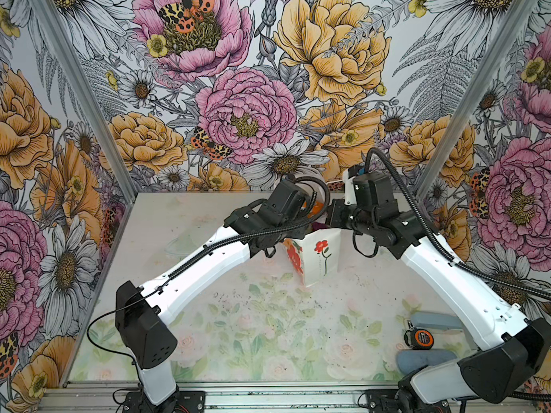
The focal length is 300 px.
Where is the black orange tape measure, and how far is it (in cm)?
(419, 339), 83.4 cm
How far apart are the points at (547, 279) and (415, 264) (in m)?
0.48
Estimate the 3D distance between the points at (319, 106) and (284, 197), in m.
0.56
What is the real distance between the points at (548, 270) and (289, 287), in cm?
65.5
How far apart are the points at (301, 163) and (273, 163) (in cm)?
10.9
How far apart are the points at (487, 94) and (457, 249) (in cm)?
50.0
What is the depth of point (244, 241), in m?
0.51
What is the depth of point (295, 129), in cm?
104.8
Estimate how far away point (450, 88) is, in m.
0.95
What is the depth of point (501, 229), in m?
0.86
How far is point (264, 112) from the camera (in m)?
1.00
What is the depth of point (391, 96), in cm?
96.8
